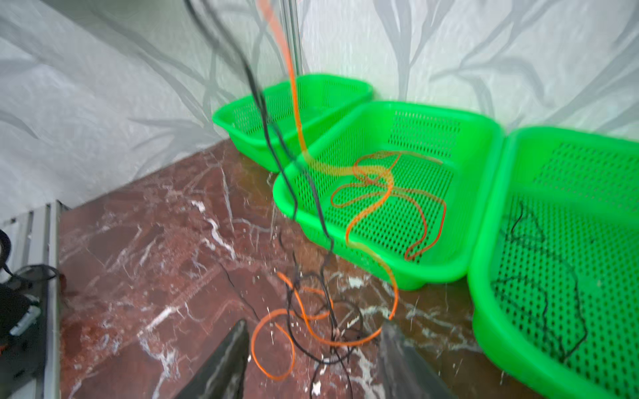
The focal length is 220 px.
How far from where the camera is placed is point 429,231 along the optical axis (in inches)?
14.15

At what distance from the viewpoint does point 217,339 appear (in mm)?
282

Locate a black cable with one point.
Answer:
[577, 297]

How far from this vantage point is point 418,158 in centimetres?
49.6

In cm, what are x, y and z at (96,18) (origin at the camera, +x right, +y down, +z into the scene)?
(-43.4, -34.6, 45.5)

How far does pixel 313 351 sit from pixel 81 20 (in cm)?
70.0

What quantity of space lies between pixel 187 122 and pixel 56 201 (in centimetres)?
34.3

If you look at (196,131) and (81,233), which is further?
(196,131)

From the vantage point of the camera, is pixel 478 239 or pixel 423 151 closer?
pixel 478 239

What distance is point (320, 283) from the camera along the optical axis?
32.1cm

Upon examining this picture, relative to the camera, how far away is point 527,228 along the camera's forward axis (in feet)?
1.104

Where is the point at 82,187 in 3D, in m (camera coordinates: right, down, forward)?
(-0.562, -0.033, 0.552)

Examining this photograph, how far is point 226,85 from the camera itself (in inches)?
26.39

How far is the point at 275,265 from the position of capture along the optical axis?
1.141 feet

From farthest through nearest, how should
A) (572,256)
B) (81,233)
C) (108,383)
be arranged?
(81,233) > (572,256) > (108,383)

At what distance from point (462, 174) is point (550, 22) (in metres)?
0.238

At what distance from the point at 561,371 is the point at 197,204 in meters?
0.524

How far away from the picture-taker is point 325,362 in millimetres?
253
